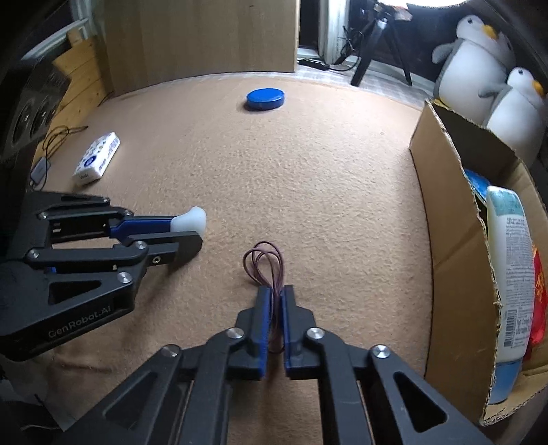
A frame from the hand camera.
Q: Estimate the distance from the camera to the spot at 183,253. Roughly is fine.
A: 5 inches.
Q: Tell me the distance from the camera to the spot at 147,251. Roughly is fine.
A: Around 4 inches.
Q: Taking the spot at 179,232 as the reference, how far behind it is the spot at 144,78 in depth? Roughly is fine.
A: Looks like 9 inches.
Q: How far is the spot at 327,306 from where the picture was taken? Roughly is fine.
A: Its depth is about 5 inches.
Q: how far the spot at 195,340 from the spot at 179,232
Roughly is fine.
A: Around 3 inches, point to point.
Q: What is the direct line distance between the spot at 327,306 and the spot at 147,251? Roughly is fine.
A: The distance is about 4 inches.
